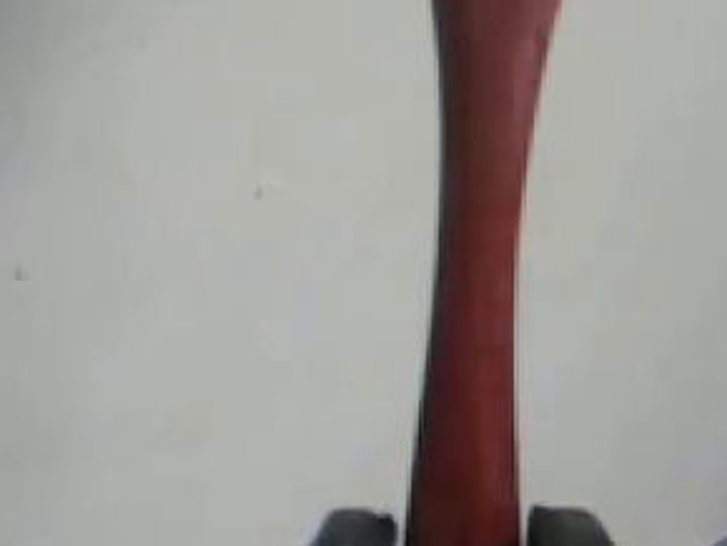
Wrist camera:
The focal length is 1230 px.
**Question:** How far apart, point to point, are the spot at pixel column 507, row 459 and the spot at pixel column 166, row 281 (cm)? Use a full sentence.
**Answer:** From the spot at pixel column 507, row 459 to the spot at pixel column 166, row 281 it is 19.4 cm.

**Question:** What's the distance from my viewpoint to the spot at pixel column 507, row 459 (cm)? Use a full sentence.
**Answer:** The distance between the camera and the spot at pixel column 507, row 459 comes out to 10.2 cm.

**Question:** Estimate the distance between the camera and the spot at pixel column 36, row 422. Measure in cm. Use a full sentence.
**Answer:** The depth at the spot at pixel column 36, row 422 is 29.2 cm.

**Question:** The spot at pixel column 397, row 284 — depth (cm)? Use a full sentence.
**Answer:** Looking through the camera, the spot at pixel column 397, row 284 is about 34.6 cm away.

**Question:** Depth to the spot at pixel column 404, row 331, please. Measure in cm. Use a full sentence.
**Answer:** The z-distance from the camera to the spot at pixel column 404, row 331 is 36.4 cm.

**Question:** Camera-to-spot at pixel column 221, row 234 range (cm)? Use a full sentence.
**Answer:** The spot at pixel column 221, row 234 sits 28.7 cm from the camera.

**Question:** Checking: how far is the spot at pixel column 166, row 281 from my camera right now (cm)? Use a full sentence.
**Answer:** The estimated depth of the spot at pixel column 166, row 281 from the camera is 28.7 cm.

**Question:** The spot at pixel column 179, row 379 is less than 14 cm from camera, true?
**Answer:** no

